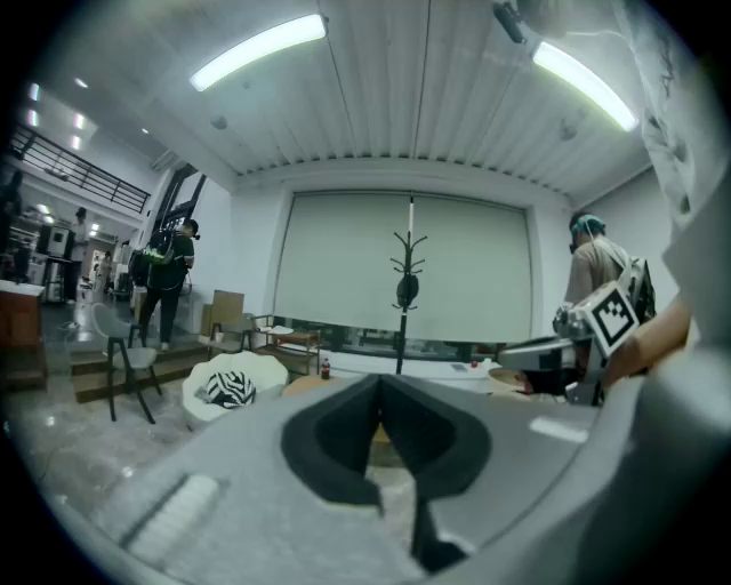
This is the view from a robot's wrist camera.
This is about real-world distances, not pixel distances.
Pixel (383, 267) lies at a distance from pixel (459, 270) of about 0.93 meters.
Pixel (369, 149) lies at roughly 1.79 meters from the camera.
Pixel (383, 267) is at a depth of 2.03 meters.
The depth of pixel (459, 270) is 1.95 meters.
The distance from the camera to pixel (283, 320) is 2.27 meters.
The estimated depth of pixel (331, 305) from the camera is 2.03 meters.
